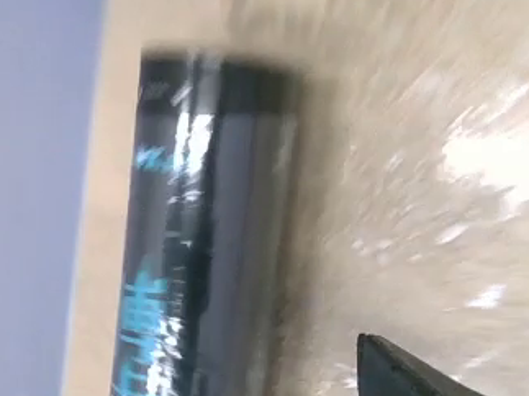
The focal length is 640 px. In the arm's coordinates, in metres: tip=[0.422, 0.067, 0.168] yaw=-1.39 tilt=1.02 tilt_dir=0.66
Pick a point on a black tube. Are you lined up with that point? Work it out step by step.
Black tube: pixel (217, 120)
Going straight down, the gripper lands at: (389, 301)
Gap right in the picture ≈ -0.042 m
Gap up in the picture ≈ 0.069 m
Picture right, in the arm's axes = (cos(yaw), sin(yaw)) = (cos(-1.39), sin(-1.39)) = (0.180, -0.984)
Picture up, in the arm's axes = (-sin(yaw), cos(yaw)) = (0.984, 0.180)
Move = gap right * picture right + gap up * picture up = -0.042 * (0.180, -0.984) + 0.069 * (0.984, 0.180) = (0.060, 0.054) m
Goal = tip + move = (0.422, 0.067) + (0.060, 0.054) = (0.482, 0.121) m
Distance to move = sqrt(0.060^2 + 0.054^2) = 0.081 m
Lined up (within 0.02 m)? 0.081 >= 0.02, so no
